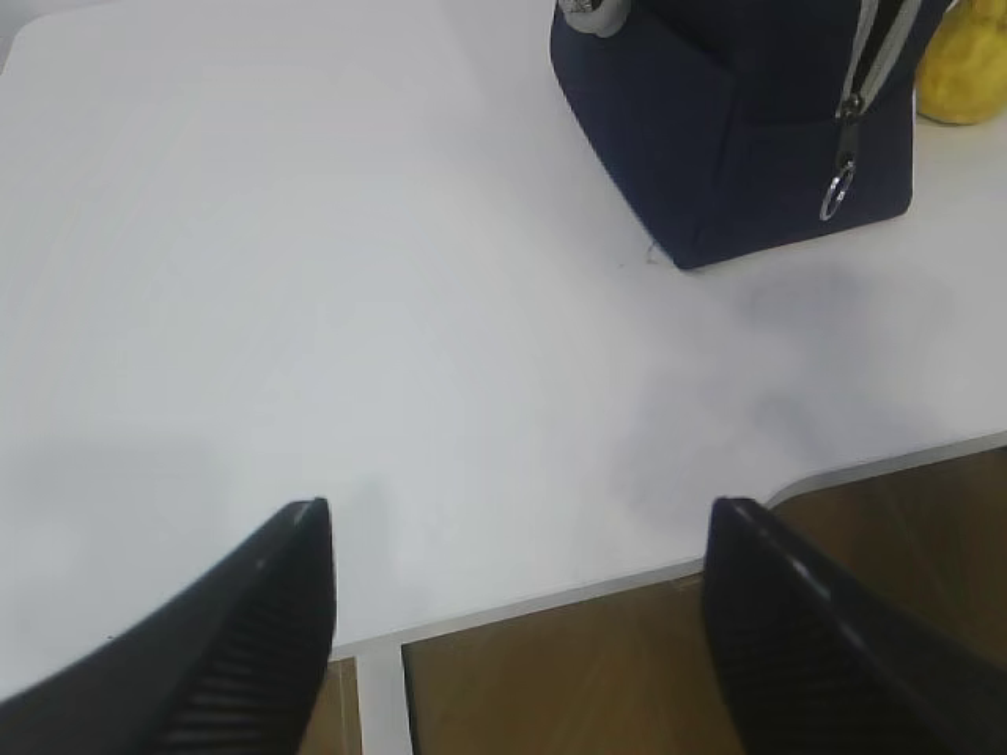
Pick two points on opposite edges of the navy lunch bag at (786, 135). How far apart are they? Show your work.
Physical size ≈ 18.5 cm
Edge pixels: (586, 135), (913, 135)
Size in pixels = 913 − 586 = 327 px
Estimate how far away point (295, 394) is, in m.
0.412
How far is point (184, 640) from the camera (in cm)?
7.9
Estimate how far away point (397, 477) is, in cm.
37.7
